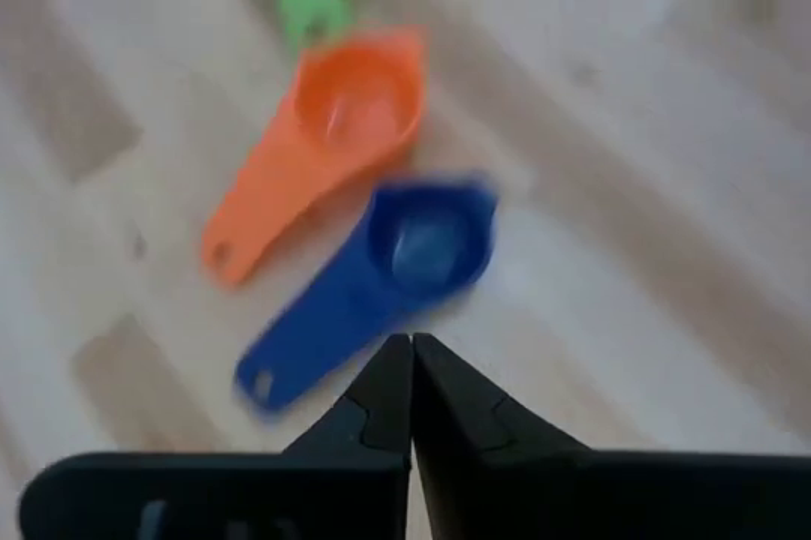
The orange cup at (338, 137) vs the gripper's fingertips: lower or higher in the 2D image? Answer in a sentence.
In the 2D image, the orange cup at (338, 137) appears higher than the gripper's fingertips.
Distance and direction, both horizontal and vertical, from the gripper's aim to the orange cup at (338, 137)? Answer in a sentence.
Move 2.3 cm to the left and 3.6 cm up.
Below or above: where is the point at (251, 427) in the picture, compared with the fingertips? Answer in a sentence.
The point at (251, 427) appears below the fingertips in the picture.
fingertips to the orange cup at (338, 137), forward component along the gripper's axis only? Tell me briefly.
Something like 12.9 cm.
